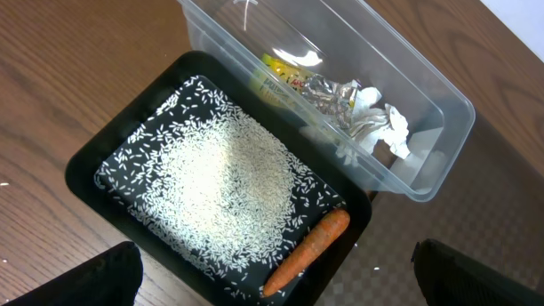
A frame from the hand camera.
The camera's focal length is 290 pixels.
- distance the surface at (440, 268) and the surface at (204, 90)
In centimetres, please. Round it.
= 30
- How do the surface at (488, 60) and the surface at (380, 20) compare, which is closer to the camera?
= surface at (380, 20)
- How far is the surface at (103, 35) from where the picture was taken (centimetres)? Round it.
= 32
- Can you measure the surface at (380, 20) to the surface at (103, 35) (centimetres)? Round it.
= 30
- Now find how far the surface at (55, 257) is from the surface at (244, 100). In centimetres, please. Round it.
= 25
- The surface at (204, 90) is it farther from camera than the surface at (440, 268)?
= Yes.
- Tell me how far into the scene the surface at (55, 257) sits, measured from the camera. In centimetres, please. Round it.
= 28
